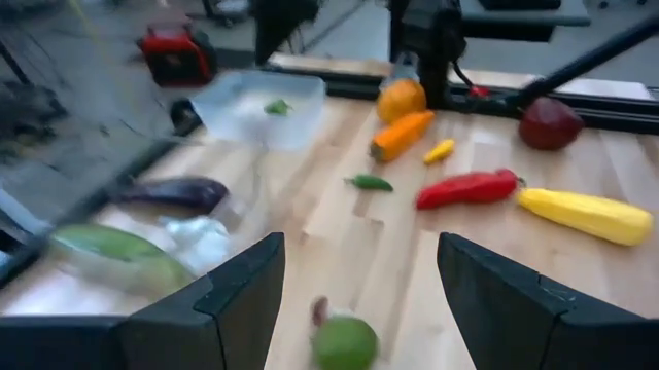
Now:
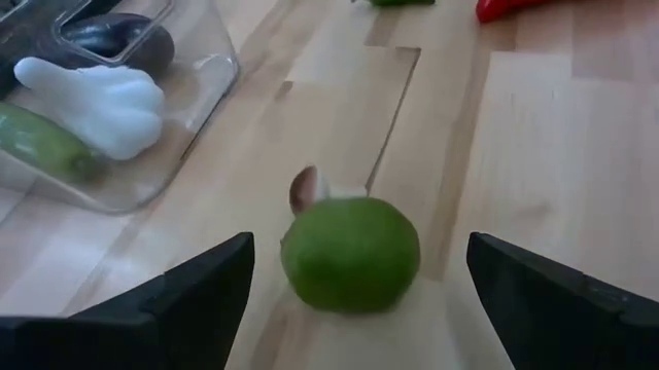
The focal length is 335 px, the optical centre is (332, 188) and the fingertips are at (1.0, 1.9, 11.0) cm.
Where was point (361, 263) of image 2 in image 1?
[352, 353]
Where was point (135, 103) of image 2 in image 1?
[217, 246]
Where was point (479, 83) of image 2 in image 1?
[414, 251]
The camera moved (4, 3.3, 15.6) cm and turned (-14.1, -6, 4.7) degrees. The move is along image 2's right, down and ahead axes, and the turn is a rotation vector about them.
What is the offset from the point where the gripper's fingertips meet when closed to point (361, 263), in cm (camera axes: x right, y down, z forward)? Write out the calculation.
Same point in image 1: (352, 353)
Lens distortion: small
With the camera's turn undone = (352, 353) rotated by (14.1, 6, -4.7) degrees = (394, 258)
Disparity in x = 394 − 361 = 33 px
Pixels from centre = 394 − 332 = 62 px
Depth = (focal length × move right − pixels from centre × move ahead) ÷ disparity = (335 × 4 − 62 × 15.6) ÷ 33 = (1340 − 967.2) ÷ 33 = 372.8 ÷ 33 = 11.3 cm
Right of the camera = (x − centre x) × depth ÷ focal length = (361 − 332) × 11.3 ÷ 335 = 1.0 cm
Down from the camera = (y − centre y) × depth ÷ focal length = (263 − 188) × 11.3 ÷ 335 = 2.5 cm
From the fingertips = (right, down, depth) − fingertips = (1.0, 2.5, 11.3) − (1.0, 1.9, 11.0) = (0.0, 0.6, 0.3) cm
Between the fingers? yes
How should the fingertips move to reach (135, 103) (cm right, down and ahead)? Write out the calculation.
Same point in image 1: (217, 246)
Lens distortion: small
With the camera's turn undone = (217, 246) rotated by (14.1, 6, -4.7) degrees = (258, 170)
Disparity in x = 258 − 135 = 123 px
Pixels from centre = 258 − 332 = -74 px
Depth = (focal length × move right − pixels from centre × move ahead) ÷ disparity = (335 × 4 − (-74) × 15.6) ÷ 123 = (1340 − (-1154.4)) ÷ 123 = 2494.4 ÷ 123 = 20.3 cm
Right of the camera = (x − centre x) × depth ÷ focal length = (135 − 332) × 20.3 ÷ 335 = -11.9 cm
Down from the camera = (y − centre y) × depth ÷ focal length = (103 − 188) × 20.3 ÷ 335 = -5.2 cm
From the fingertips = (right, down, depth) − fingertips = (-11.9, -5.2, 20.3) − (1.0, 1.9, 11.0) = (-12.9, -7.1, 9.3) cm
Between the fingers? no
